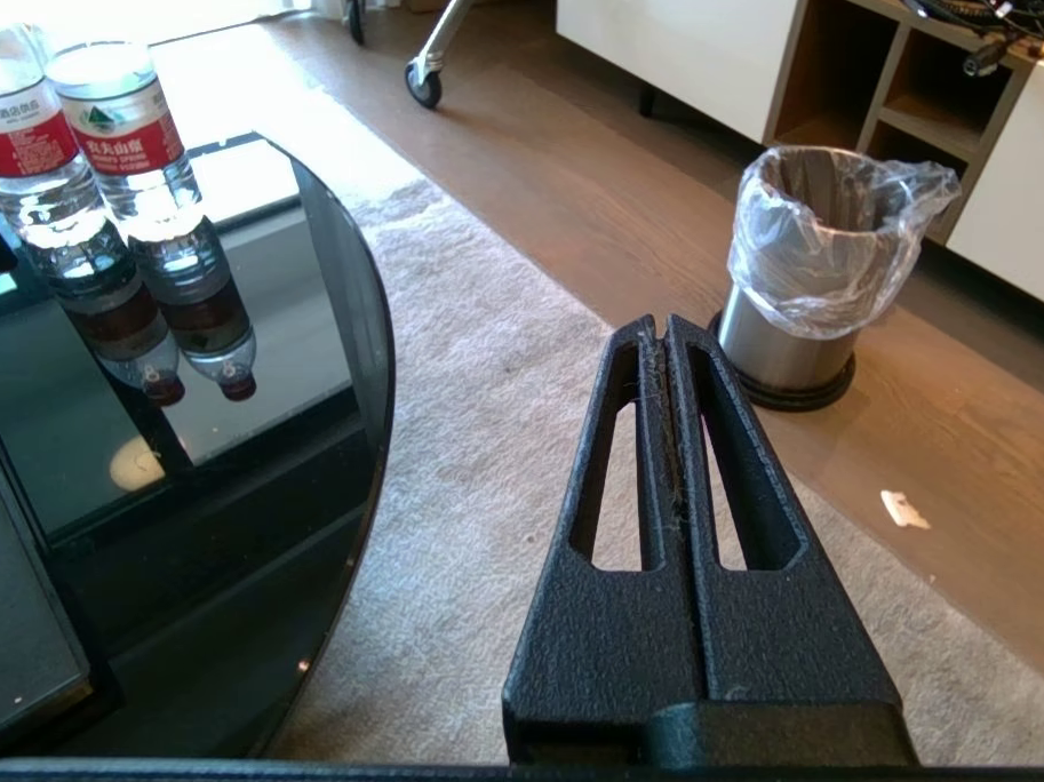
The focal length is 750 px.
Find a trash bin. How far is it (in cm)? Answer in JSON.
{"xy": [837, 208], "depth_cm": 100.3}
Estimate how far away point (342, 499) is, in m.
0.416
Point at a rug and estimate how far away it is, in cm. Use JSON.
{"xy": [501, 340], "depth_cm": 114.6}
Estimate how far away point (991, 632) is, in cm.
87.4
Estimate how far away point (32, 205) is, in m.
0.496
